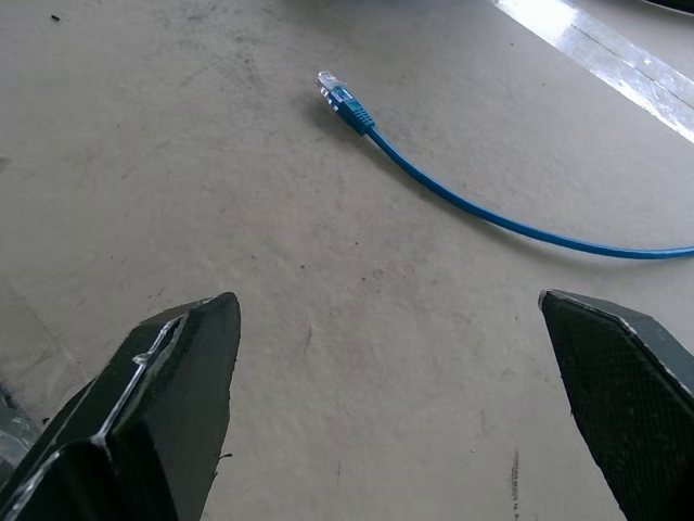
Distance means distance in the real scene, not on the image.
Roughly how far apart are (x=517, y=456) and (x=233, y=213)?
160 mm

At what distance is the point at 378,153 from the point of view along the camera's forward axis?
23.2 cm

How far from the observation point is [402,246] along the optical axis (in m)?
0.21

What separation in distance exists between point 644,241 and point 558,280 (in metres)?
0.06

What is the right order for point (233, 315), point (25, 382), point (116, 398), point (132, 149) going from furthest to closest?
1. point (132, 149)
2. point (25, 382)
3. point (233, 315)
4. point (116, 398)

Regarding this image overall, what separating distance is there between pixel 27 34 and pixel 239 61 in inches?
4.47

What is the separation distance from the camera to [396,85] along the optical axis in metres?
0.26

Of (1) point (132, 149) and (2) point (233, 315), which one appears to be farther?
(1) point (132, 149)

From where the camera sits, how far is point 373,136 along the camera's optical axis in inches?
9.06

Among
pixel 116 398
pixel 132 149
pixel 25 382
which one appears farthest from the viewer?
pixel 132 149

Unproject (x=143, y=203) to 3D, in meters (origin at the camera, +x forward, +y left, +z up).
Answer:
(0.196, 0.092, 0.026)

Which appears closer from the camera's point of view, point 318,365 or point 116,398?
point 116,398

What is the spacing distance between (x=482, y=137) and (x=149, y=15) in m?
0.21

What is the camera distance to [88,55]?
0.23 m

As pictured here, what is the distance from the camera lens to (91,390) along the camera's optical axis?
0.06 m

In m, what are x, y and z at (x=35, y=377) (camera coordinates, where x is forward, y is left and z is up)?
(0.159, 0.115, -0.044)

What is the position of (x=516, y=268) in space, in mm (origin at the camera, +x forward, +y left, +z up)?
(210, -86, -4)

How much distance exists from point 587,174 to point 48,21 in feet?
1.04

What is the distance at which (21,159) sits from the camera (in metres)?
0.20

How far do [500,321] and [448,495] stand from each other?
77 millimetres

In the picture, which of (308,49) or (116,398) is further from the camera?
(308,49)

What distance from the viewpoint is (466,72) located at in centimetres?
26.9

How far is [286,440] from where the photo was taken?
0.16 meters
